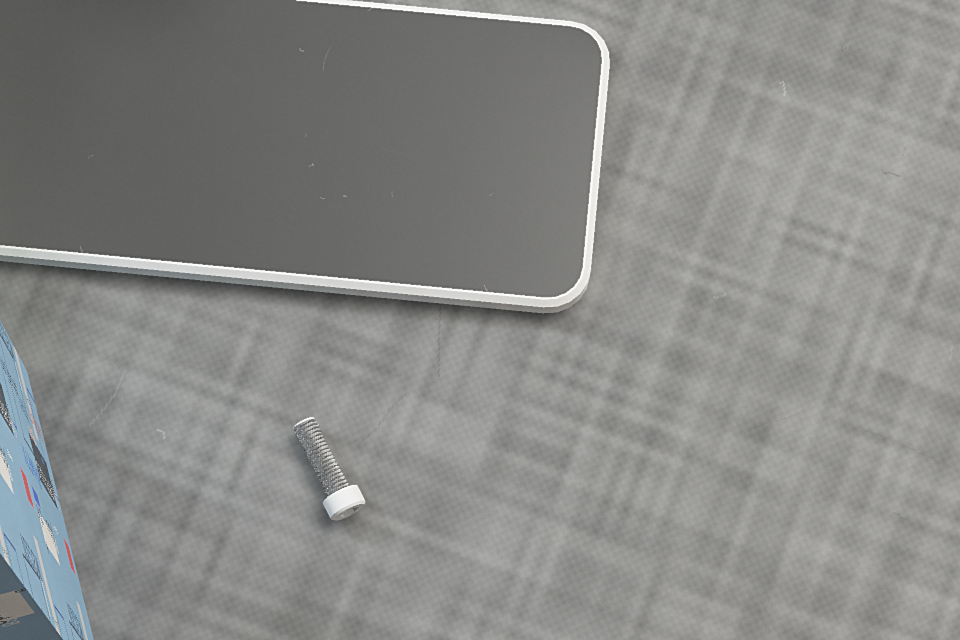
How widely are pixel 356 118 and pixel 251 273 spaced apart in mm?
47

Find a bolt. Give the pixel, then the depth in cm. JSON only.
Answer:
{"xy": [328, 472], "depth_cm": 68.3}

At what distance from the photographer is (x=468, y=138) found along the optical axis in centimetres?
70.7

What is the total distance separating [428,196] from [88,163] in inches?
3.31

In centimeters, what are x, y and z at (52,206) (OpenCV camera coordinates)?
(-10.5, -2.8, 70.1)

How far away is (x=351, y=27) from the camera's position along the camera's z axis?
2.347 feet

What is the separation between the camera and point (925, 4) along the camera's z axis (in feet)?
2.38

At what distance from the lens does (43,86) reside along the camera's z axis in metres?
0.71

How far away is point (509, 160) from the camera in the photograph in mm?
705

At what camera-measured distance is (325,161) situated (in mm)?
705

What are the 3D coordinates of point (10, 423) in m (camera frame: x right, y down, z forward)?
(-0.100, 0.022, 0.609)

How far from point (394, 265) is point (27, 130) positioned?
0.10 meters

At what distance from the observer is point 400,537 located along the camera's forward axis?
0.69m

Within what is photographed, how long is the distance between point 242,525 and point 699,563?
0.11 m

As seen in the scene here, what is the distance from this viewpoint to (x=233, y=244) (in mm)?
699
